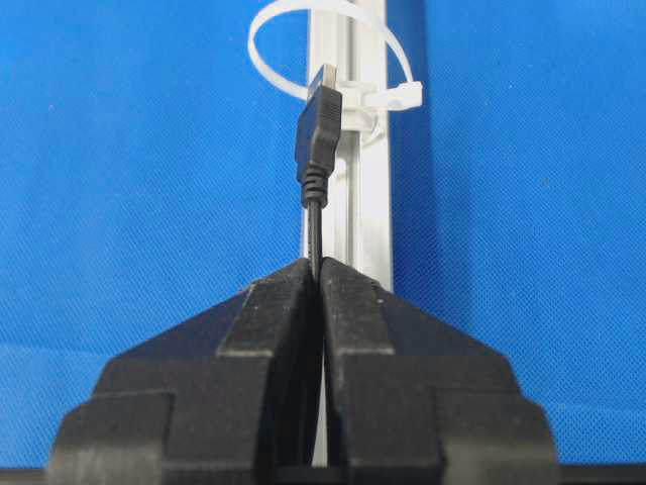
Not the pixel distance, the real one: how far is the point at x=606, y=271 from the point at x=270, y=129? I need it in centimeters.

About 14.0 centimeters.

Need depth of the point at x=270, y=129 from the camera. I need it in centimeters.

About 26.2 centimeters.

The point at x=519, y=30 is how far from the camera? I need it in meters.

About 0.291 meters.

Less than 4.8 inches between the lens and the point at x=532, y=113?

No.

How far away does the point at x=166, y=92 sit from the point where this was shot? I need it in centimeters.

About 26.8 centimeters.

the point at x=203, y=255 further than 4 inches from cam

Yes.

